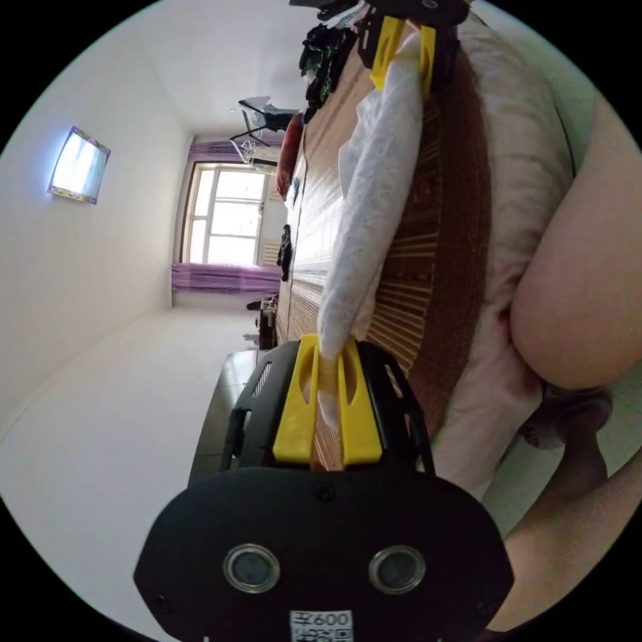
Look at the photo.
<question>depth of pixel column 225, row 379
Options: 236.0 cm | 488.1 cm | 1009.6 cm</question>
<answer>236.0 cm</answer>
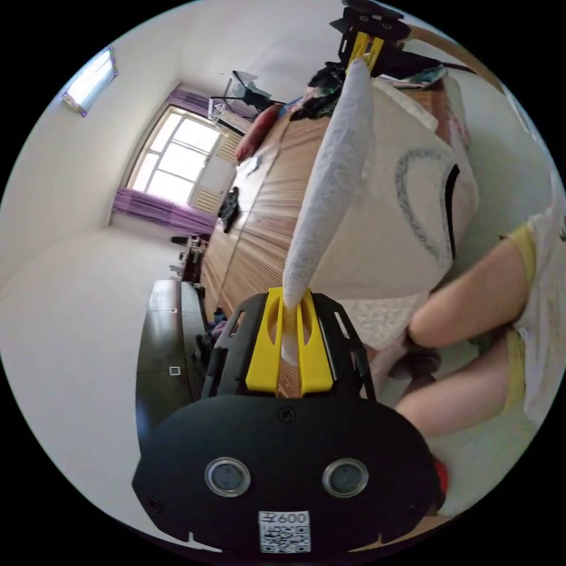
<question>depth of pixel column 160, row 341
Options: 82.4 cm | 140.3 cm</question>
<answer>140.3 cm</answer>
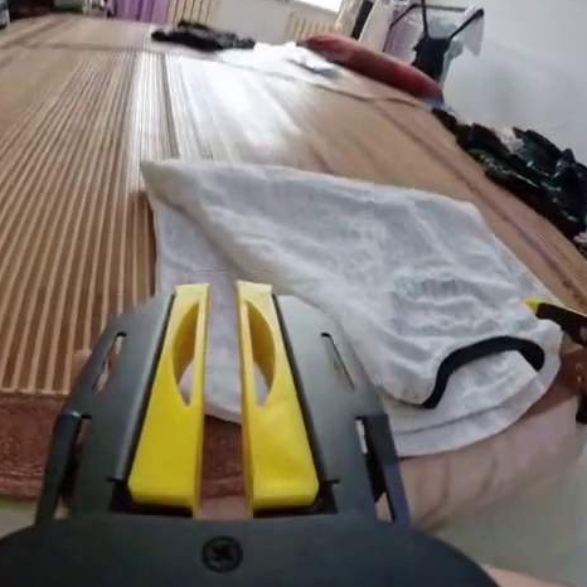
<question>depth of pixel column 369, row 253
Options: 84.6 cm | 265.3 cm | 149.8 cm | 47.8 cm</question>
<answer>47.8 cm</answer>
